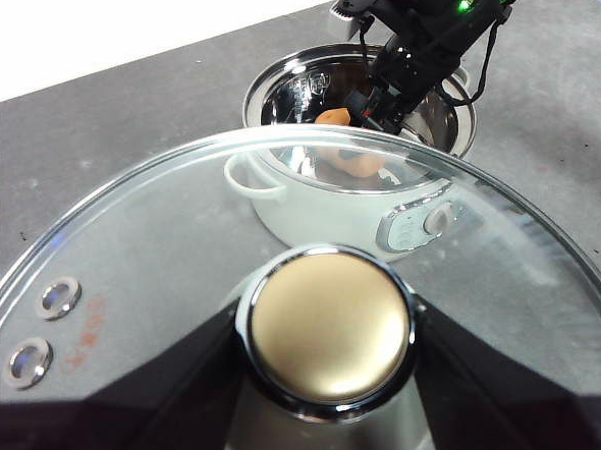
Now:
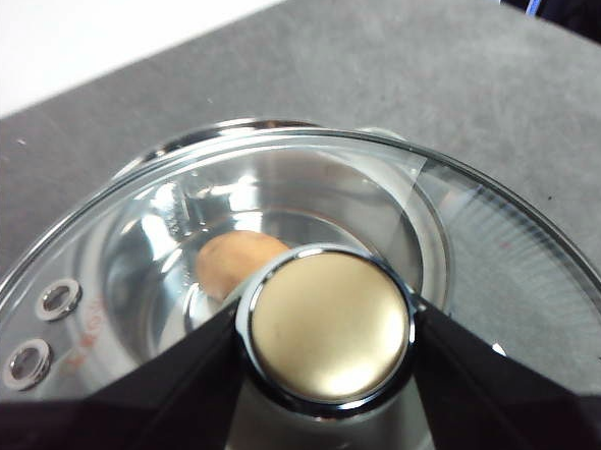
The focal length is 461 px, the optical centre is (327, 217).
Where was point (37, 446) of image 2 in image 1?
on the gripper
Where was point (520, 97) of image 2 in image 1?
[584, 71]
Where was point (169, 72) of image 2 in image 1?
[302, 27]
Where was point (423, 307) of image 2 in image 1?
on the gripper
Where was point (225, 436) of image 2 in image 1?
on the gripper
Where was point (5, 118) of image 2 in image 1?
[188, 46]
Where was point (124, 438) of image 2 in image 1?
on the gripper
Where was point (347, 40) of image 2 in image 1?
hidden
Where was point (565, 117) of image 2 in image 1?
out of view
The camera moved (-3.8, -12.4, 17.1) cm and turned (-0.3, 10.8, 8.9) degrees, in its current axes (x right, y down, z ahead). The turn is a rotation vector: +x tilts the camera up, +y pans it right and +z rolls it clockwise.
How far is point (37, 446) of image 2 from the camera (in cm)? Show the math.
In image 1: it moves with the camera, so can't triangulate
Depth: about 5.1 cm
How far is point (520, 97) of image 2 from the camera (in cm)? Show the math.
In image 1: (584, 71)
Lens distortion: small
Corrected for the turn = (584, 71) rotated by (0.3, -10.8, -8.9) degrees = (457, 51)
Shift in x = 457 - 520 = -63 px
Pixels from centre = 457 - 327 = 130 px
Depth = (focal length * move right - pixels from centre * move ahead) / shift = (461 * (-3.8) - 130 * 17.1) / (-63) = (-1751.8 - 2223) / (-63) = -3974.8 / (-63) = 63.1 cm
